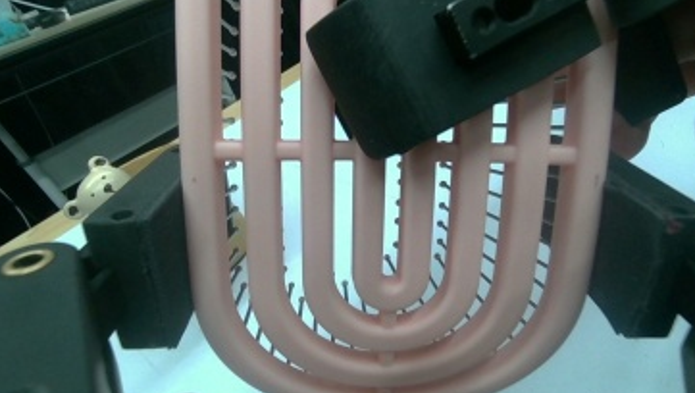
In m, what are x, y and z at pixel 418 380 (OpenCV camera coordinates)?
(0.017, 0.043, 0.098)

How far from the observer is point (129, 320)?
7.5cm

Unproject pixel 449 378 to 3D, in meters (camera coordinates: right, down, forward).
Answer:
(0.025, 0.044, 0.101)

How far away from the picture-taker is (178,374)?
237 millimetres

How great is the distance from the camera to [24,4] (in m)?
1.353

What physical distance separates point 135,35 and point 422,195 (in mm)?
1848

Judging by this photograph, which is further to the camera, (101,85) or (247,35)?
(101,85)

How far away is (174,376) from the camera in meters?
0.237

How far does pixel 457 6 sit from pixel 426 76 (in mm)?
11

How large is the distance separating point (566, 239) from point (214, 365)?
0.212m

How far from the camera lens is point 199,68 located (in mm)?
76

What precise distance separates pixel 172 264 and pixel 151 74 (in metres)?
1.853

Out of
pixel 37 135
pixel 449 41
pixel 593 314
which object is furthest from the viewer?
pixel 37 135

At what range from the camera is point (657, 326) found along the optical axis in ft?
0.243

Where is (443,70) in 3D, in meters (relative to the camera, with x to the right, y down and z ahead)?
(0.014, -0.019, 0.061)

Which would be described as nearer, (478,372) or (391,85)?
(391,85)

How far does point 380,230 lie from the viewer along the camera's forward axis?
0.284 ft

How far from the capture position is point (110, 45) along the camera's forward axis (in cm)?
157.2

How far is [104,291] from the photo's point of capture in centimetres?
7.0

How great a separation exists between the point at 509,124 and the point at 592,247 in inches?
1.17

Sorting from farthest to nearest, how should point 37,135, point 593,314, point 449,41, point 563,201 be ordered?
point 37,135, point 593,314, point 563,201, point 449,41

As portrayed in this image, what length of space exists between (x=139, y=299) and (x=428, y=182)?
58mm

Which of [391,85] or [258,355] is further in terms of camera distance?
[258,355]
